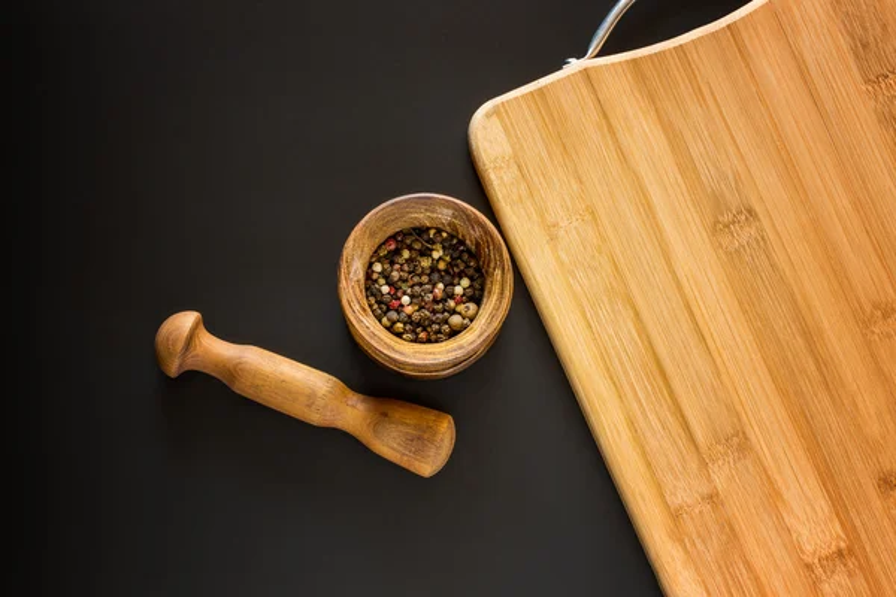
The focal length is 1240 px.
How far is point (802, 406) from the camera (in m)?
0.686
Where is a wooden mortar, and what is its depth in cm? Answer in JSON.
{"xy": [454, 226], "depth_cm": 65.6}
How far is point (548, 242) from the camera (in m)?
0.671
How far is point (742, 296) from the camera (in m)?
0.682
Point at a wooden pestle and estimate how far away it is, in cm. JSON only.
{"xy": [308, 394], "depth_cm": 65.7}
